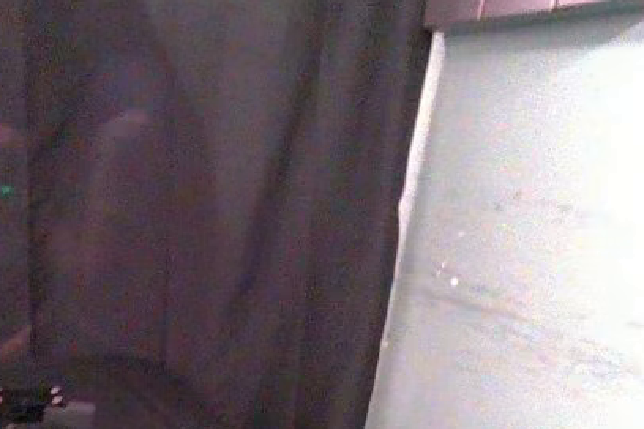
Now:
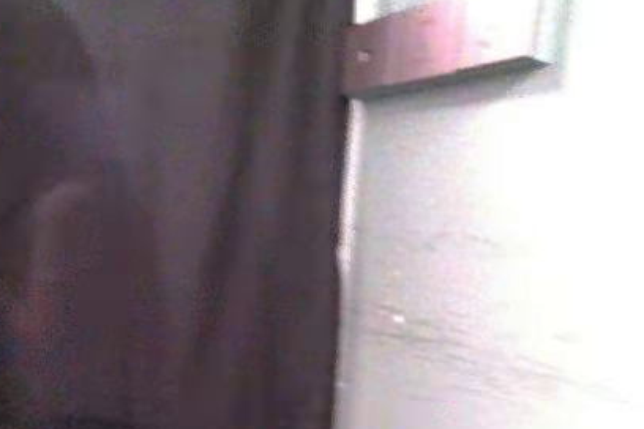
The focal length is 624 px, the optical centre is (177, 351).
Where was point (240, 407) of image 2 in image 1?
[277, 357]
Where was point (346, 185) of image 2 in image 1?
[417, 129]
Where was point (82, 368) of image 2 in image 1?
[118, 304]
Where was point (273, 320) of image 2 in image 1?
[321, 271]
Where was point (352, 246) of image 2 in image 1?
[414, 198]
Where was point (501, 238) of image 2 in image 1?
[584, 206]
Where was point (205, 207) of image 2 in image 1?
[260, 144]
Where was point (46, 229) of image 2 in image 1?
[89, 157]
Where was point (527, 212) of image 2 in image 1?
[620, 179]
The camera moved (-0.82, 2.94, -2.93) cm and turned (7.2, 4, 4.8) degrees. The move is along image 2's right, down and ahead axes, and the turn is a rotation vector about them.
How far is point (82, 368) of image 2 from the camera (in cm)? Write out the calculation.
Same point in image 1: (118, 304)
Lens distortion: small
With the camera's turn undone = (118, 304) rotated by (-7.2, -4, -4.8) degrees = (73, 389)
Shift in y = 389 - 368 = 21 px
Pixels from centre = 389 - 351 = 38 px
Depth = (focal length * move down - pixels from centre * move ahead) / shift = (624 * 2.94 - 38 * (-2.93)) / 21 = (1834.56 - (-111.34)) / 21 = 1945.9 / 21 = 92.7 cm
